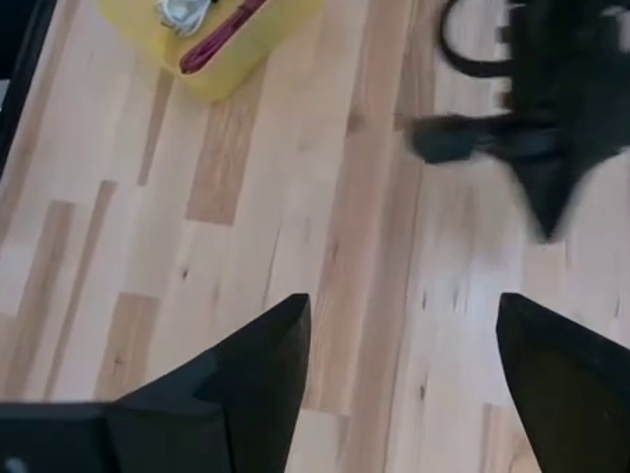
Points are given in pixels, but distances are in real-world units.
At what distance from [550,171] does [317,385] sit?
9.83 inches

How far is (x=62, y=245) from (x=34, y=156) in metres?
0.095

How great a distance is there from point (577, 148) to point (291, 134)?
0.255 m

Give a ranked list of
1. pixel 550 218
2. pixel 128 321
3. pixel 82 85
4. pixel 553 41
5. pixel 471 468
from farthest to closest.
pixel 82 85 → pixel 128 321 → pixel 471 468 → pixel 550 218 → pixel 553 41

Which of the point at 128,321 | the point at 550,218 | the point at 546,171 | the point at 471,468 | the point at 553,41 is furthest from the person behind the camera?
the point at 128,321

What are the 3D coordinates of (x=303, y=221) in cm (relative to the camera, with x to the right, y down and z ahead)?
(-1.0, -1.3, 41.2)

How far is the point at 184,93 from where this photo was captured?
0.452 meters

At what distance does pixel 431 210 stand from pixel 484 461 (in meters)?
0.213

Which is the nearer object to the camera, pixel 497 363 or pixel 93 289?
pixel 497 363

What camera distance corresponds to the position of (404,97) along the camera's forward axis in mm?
423

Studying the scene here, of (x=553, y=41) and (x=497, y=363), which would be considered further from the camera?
(x=497, y=363)

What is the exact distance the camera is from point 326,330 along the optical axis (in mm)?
392

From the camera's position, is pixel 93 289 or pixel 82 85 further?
pixel 82 85

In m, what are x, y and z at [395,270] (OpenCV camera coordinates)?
(0.071, 0.030, 0.393)

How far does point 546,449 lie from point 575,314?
1.113 ft

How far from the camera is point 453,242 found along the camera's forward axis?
39.1cm

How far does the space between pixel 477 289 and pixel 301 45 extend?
0.286 m

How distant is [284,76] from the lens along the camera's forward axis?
0.443m

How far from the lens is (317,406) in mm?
382

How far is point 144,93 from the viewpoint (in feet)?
1.503

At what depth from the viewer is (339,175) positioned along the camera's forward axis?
1.365ft

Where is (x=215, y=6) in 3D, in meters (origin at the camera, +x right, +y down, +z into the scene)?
(-0.099, -0.231, 0.466)

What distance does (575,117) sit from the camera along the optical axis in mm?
238
